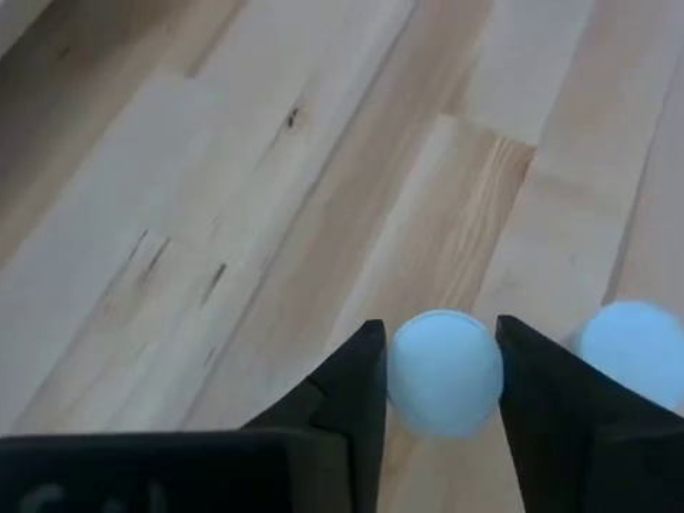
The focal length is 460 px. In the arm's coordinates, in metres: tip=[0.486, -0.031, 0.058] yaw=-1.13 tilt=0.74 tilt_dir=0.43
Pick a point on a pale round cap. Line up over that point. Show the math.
Pale round cap: pixel (442, 362)
Going straight down, the gripper lands at: (436, 341)
Offset right in the picture ~ 0.001 m
Offset up in the picture ~ -0.007 m
Picture right, in the arm's axes = (cos(yaw), sin(yaw)) = (cos(-1.13), sin(-1.13)) = (0.427, -0.904)
Picture up, in the arm's axes = (-sin(yaw), cos(yaw)) = (0.904, 0.427)
Move = offset right * picture right + offset up * picture up = 0.001 * (0.427, -0.904) + (-0.007) * (0.904, 0.427) = (-0.006, -0.004) m
Target = tip + move = (0.486, -0.031) + (-0.006, -0.004) = (0.480, -0.035) m
Length of the move = sqrt((-0.006)**2 + (-0.004)**2) = 0.007 m
Lined up before moving (within 0.02 m)? 0.007 < 0.02, so yes
